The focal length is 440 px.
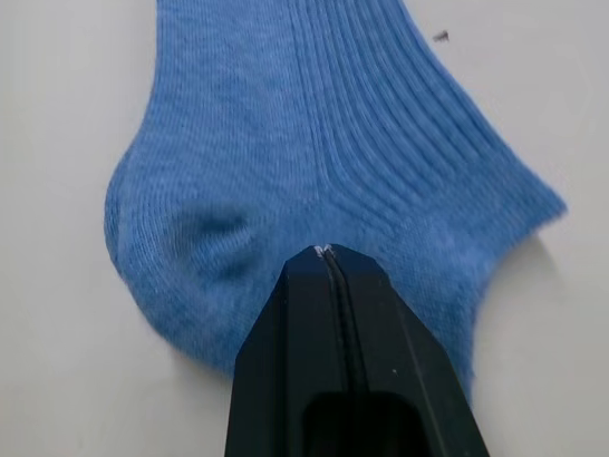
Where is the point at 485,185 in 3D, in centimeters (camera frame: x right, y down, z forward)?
(4.3, -1.0, 10.4)

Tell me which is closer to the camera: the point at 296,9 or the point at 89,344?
the point at 89,344

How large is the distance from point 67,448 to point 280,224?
0.07 meters

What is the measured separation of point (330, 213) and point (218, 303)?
0.111ft

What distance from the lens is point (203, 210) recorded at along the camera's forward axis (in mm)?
97

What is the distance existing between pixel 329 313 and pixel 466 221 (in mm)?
49

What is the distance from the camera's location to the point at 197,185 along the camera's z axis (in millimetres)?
100

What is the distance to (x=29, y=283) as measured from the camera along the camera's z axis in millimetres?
104

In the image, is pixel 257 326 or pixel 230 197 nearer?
pixel 257 326

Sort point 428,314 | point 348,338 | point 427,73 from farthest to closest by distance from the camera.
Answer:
point 427,73 → point 428,314 → point 348,338

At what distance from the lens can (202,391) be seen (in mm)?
97

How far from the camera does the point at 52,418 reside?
9.6 cm

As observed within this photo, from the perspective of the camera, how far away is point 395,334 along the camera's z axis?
0.216 ft

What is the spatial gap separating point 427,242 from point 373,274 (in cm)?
2.6

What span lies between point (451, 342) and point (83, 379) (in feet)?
0.27

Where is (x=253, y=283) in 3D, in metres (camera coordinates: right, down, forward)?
(-0.011, 0.012, 0.096)

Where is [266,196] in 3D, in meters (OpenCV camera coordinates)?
(-0.009, -0.008, 0.105)

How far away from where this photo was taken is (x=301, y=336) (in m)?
0.07

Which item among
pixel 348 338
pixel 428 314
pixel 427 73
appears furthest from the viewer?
pixel 427 73

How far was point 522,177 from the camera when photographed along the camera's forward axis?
0.340ft

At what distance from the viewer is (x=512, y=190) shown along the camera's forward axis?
0.10 m

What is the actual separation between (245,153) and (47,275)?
0.06 m

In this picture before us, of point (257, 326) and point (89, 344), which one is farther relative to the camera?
point (89, 344)
